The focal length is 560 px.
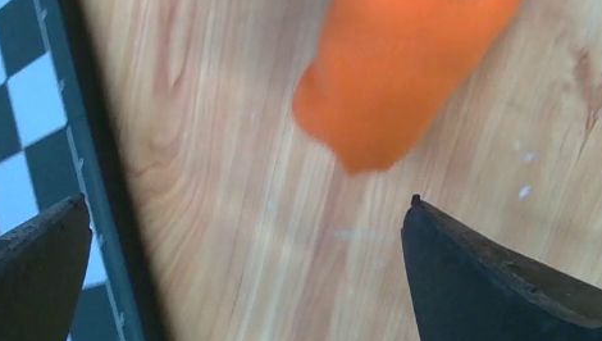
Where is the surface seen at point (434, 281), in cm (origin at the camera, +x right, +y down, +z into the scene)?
(2.9, 2.5, 12.8)

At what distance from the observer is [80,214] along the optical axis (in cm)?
13.2

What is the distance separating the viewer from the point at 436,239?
0.126 m

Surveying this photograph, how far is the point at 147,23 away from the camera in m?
0.242

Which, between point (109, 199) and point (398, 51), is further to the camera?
point (109, 199)

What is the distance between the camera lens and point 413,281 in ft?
0.474

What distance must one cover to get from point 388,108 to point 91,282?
0.550 ft

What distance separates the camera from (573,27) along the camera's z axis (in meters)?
0.165

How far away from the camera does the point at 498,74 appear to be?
0.175 metres

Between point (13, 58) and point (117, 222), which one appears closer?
point (117, 222)

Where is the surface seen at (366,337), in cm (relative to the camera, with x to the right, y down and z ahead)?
(2.3, 6.0, 20.6)

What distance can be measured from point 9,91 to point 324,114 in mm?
190

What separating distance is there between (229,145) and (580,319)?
0.165m

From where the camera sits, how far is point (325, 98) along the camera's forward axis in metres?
0.148

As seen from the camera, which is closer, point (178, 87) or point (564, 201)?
point (564, 201)

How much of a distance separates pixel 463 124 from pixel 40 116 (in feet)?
0.621

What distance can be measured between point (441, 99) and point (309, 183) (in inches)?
2.92

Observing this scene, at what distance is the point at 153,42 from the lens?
242mm

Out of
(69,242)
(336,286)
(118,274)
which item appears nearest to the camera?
(69,242)

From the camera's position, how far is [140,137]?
0.250 meters

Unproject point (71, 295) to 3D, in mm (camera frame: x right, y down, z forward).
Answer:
(-55, 30, 128)

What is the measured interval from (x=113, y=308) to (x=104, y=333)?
0.57 inches

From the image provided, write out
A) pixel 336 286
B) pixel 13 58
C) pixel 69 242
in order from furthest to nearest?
pixel 13 58
pixel 336 286
pixel 69 242
